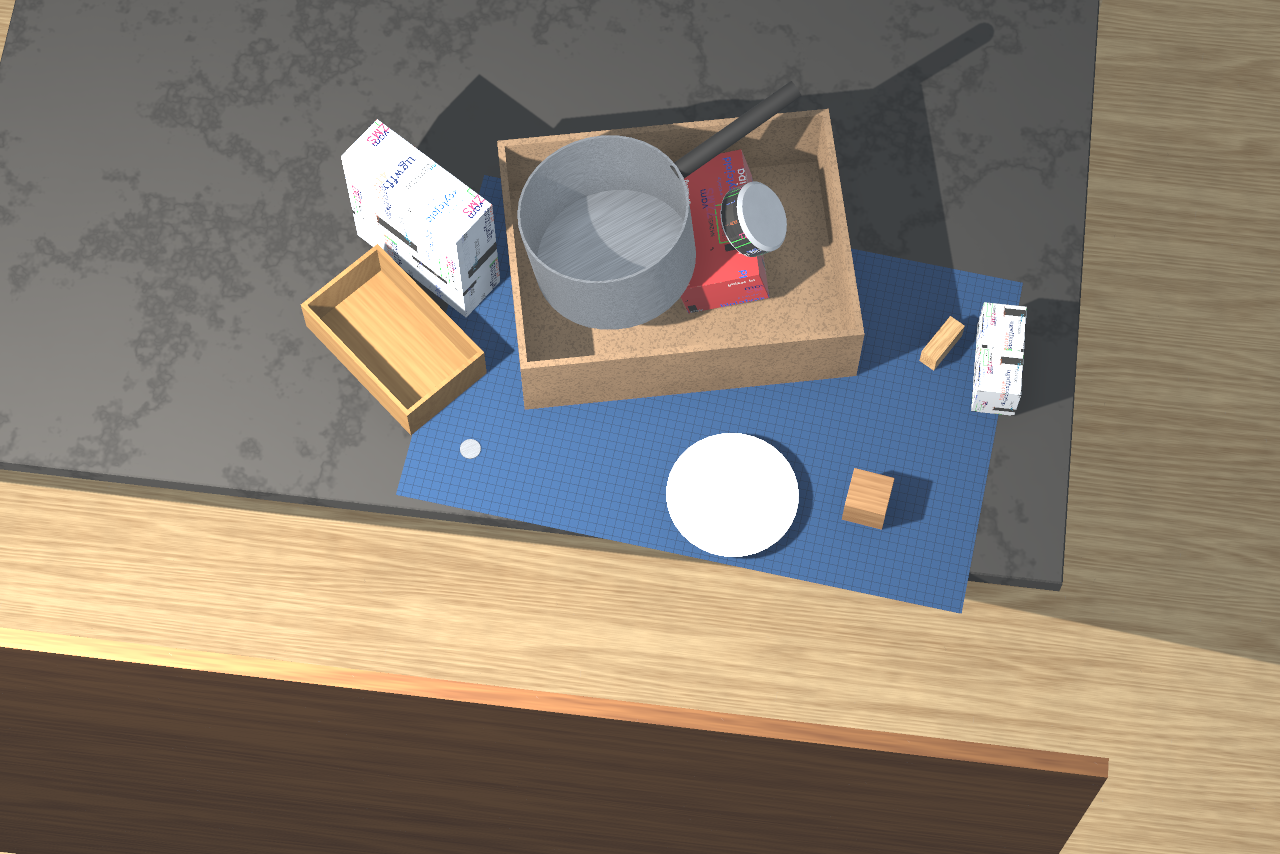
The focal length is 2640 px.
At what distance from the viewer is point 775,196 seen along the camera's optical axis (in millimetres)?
3122

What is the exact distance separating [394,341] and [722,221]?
1.398 feet

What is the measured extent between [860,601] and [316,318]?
3.273 feet

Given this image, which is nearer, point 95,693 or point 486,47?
point 95,693

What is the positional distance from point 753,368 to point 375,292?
1.555 feet

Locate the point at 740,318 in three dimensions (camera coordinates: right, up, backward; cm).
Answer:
(12.2, 13.1, -319.4)

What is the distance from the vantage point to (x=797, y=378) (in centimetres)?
315.6

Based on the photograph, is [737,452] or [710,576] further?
[710,576]

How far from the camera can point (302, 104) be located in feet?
10.857

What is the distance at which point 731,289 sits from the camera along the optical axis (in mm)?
3146

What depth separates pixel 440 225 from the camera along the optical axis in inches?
118.74

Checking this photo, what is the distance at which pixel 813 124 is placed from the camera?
3.187m

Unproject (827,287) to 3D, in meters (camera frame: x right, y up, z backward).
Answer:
(0.228, 0.170, -3.211)

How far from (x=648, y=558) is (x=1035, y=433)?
79.1 centimetres

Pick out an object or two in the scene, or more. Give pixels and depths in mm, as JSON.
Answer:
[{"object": "box", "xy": [422, 217], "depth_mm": 3021}, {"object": "can", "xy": [753, 219], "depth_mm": 3084}]

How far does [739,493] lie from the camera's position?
310.6 centimetres

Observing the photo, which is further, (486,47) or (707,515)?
(486,47)

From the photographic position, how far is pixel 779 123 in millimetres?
3176
